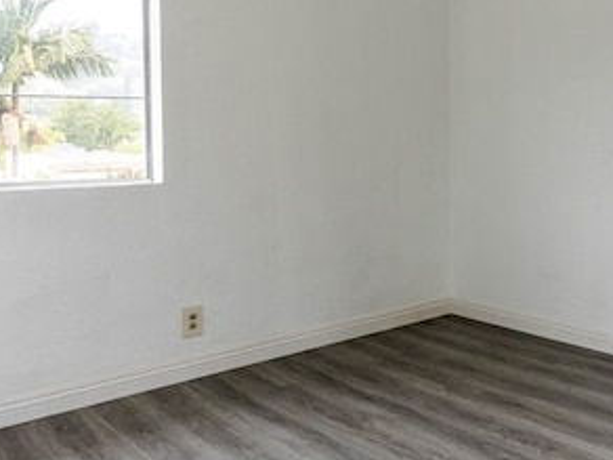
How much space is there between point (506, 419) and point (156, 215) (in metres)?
1.77

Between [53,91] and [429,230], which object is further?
[429,230]

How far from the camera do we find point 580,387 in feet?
9.05

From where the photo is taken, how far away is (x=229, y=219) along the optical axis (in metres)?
3.26

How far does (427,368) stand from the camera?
3160 millimetres

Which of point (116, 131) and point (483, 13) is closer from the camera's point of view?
point (116, 131)

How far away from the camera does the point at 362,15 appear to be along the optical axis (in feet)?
11.6

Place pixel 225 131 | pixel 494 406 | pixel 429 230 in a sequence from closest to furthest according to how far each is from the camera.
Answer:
pixel 494 406
pixel 225 131
pixel 429 230

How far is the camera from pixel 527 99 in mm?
3455

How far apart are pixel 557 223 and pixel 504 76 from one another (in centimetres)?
93

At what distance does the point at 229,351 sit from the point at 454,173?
1.76m

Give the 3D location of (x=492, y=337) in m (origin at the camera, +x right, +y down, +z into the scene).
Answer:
(1.08, 0.62, 3.59)

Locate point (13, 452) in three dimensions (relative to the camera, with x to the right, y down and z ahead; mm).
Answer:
(-1004, 777, 2616)

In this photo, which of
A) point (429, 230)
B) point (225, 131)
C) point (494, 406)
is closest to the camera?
point (494, 406)

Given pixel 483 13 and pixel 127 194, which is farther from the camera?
pixel 483 13

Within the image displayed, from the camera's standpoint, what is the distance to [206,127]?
10.3 feet

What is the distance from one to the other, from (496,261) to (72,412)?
7.60 feet

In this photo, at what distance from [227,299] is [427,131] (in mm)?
1587

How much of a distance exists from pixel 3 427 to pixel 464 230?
8.37 ft

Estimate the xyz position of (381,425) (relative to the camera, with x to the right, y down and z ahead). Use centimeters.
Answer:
(31, 76, 258)

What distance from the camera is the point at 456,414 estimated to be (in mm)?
2601

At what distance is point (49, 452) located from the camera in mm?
2589

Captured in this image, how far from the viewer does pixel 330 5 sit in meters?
3.42
